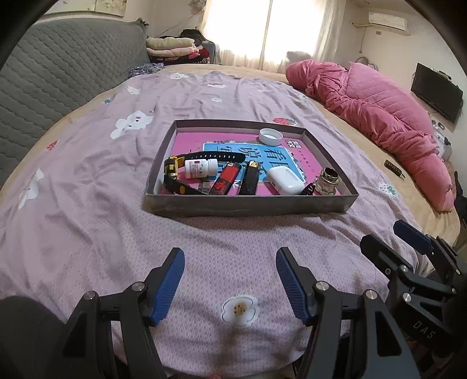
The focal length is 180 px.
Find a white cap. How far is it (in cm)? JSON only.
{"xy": [271, 136], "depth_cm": 37.1}
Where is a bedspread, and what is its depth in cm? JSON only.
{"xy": [87, 234], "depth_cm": 17.6}
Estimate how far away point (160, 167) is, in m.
0.26
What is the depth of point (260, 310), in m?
0.15
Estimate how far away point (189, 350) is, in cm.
12.3
